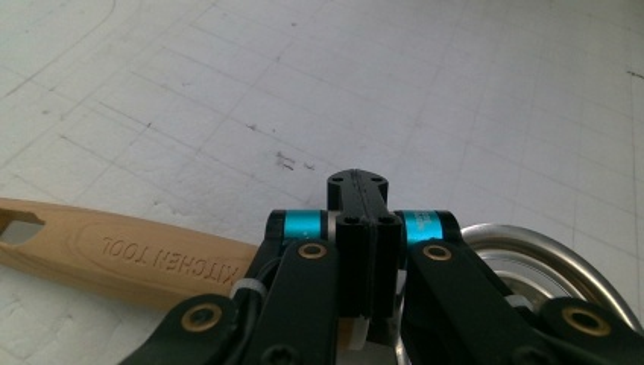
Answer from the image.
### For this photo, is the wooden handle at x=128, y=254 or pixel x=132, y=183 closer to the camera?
wooden handle at x=128, y=254

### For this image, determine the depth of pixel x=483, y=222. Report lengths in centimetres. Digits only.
12.5

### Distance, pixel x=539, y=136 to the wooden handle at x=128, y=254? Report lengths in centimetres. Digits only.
16.9

